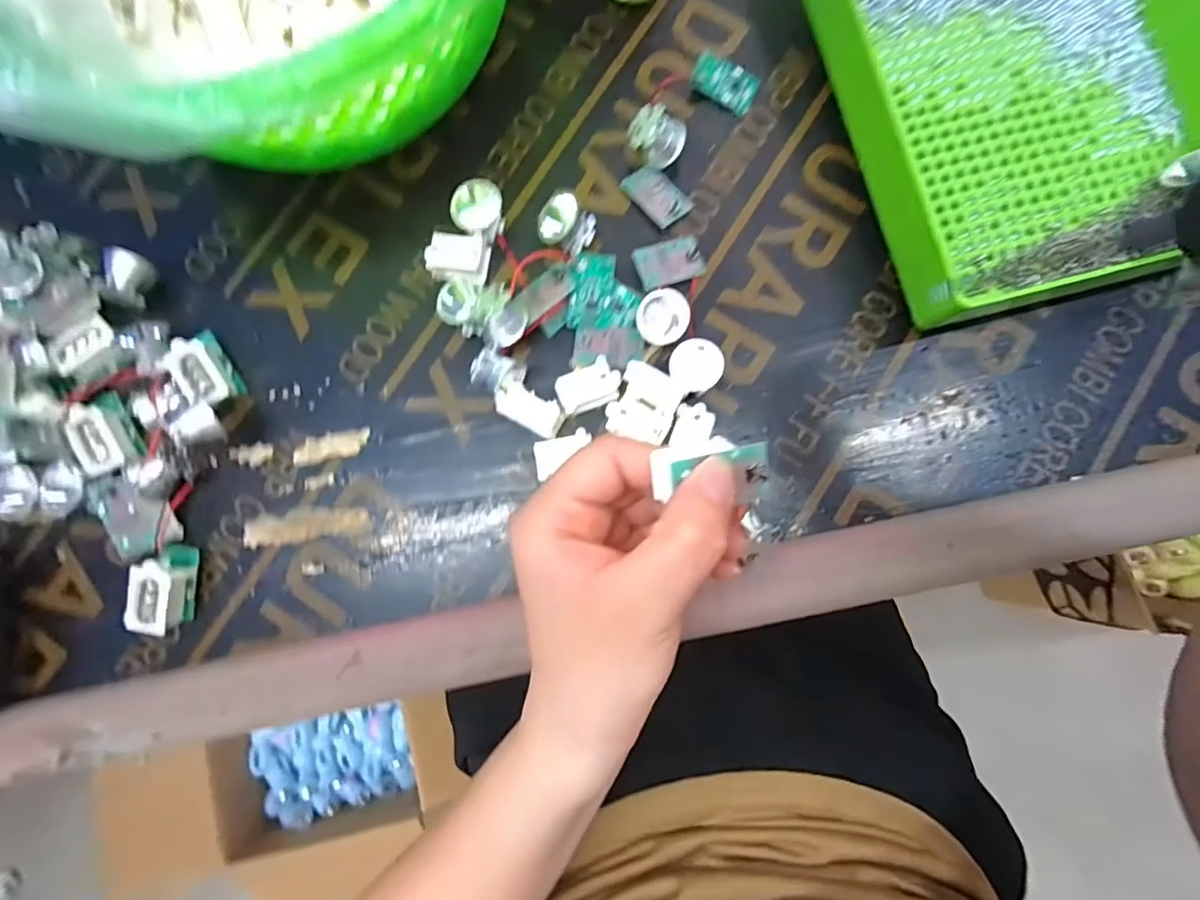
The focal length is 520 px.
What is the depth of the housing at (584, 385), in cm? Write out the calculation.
Opposite edges: (559, 402), (619, 371)
Actual span ≈ 3.2 cm
Span in the image = √((619 - 559)² + (402 - 371)²) = 68 px
Distance = focal length · actual span / span in the image = 520 · 3.2 / 68 = 24.5 cm
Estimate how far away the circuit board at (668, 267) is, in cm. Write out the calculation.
Opposite edges: (636, 272), (700, 253)
Actual span ≈ 3.2 cm
Span in the image = √((700 - 636)² + (272 - 253)²) = 67 px
Distance = focal length · actual span / span in the image = 520 · 3.2 / 67 = 24.8 cm
